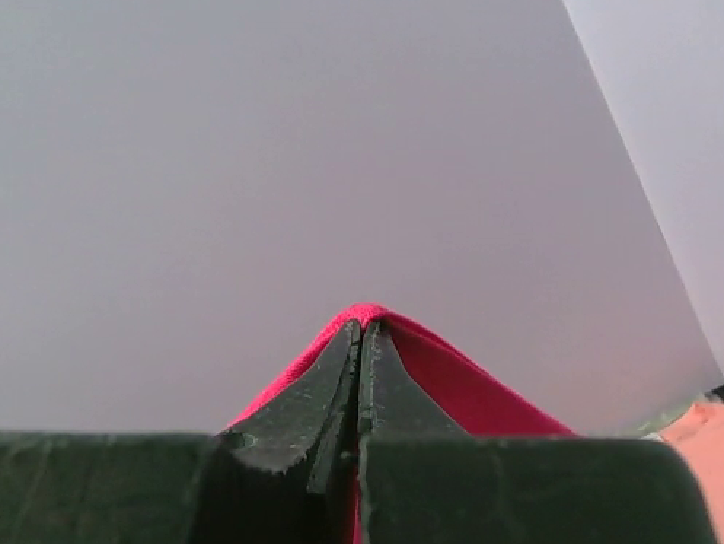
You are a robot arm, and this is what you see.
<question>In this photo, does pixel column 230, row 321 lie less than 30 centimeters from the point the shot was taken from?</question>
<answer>no</answer>
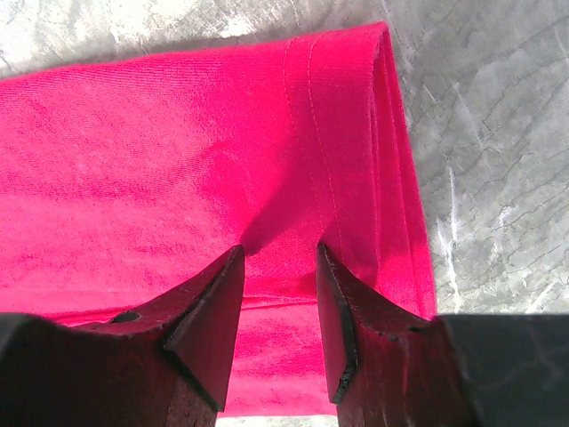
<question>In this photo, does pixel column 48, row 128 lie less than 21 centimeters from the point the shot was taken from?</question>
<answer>yes</answer>
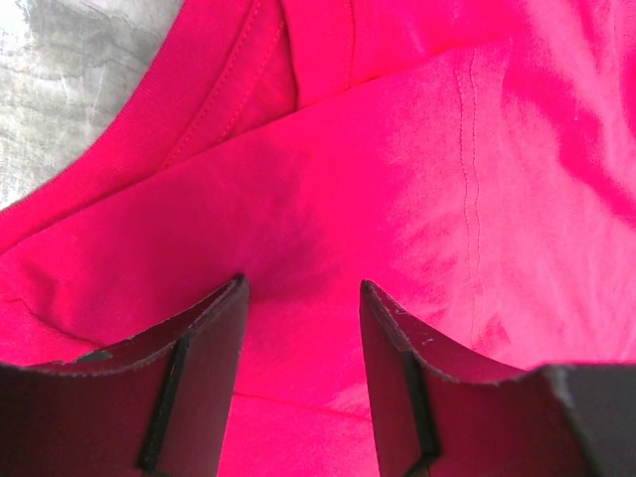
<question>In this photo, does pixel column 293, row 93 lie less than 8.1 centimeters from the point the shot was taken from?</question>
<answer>no</answer>
